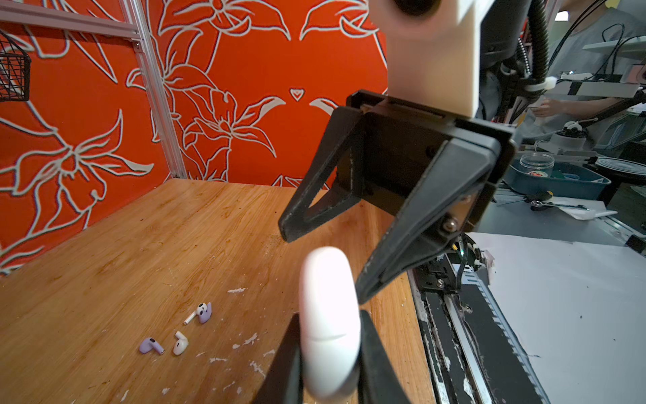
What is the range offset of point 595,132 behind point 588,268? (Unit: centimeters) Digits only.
58.1

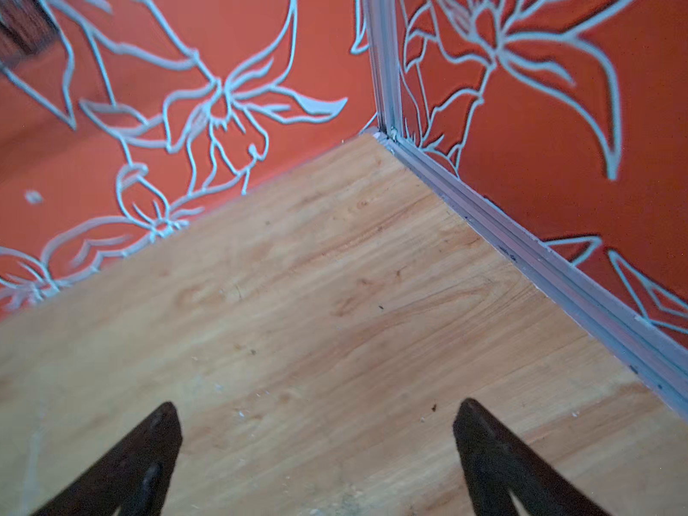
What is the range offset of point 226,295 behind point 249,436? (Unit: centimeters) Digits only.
10.6

